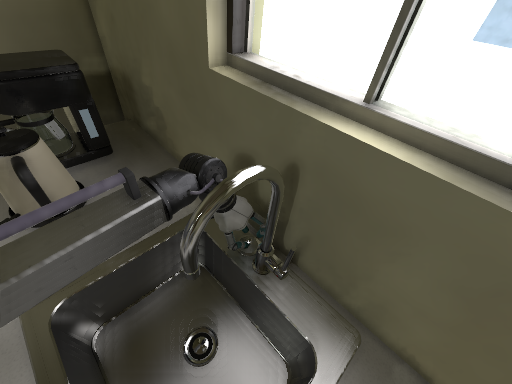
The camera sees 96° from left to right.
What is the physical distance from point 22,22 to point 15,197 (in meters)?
0.640

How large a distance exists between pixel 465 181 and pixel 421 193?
0.157 feet

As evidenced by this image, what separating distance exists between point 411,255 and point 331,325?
26.0cm

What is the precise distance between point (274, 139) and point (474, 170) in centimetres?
31.2

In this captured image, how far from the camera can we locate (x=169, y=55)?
622 mm

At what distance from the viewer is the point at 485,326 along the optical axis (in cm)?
33.3

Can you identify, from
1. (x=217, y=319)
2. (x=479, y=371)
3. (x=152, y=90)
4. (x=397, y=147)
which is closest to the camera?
(x=397, y=147)

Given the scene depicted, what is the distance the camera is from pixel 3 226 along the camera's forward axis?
9.40 inches

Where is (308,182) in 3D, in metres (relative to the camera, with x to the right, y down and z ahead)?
(0.104, -0.019, 0.459)

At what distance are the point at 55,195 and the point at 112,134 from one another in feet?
1.499

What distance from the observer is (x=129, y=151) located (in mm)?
917

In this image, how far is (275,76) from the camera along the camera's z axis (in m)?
0.467

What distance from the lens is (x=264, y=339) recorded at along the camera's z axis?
638 mm

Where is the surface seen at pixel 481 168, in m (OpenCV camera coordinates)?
(0.290, -0.030, 0.300)

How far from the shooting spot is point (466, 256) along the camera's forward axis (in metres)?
0.311

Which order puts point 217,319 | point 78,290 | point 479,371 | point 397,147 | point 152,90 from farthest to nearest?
1. point 152,90
2. point 217,319
3. point 78,290
4. point 479,371
5. point 397,147

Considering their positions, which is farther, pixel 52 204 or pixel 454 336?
pixel 454 336

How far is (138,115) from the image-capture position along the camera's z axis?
100.5 cm

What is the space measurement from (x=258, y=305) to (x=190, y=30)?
675mm

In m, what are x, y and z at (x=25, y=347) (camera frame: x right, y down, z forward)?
(-0.438, 0.296, 0.442)

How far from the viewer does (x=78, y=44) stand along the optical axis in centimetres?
90.2

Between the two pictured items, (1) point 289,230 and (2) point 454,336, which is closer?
(2) point 454,336

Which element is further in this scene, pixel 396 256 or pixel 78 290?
pixel 78 290
